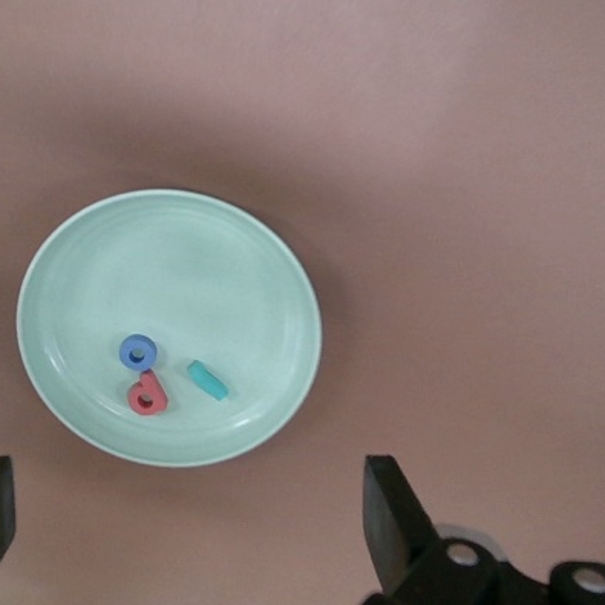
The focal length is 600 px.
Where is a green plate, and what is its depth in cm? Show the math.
Location: (181, 268)
Edges: (17, 328), (320, 328)
Size in the image = 320 - 17 = 303 px
Real size ≈ 19.7 cm
Depth = focal length · real size / size in the image = 600 · 19.7 / 303 = 39.0 cm
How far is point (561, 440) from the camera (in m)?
0.426
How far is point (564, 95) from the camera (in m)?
0.355
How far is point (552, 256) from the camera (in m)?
0.385
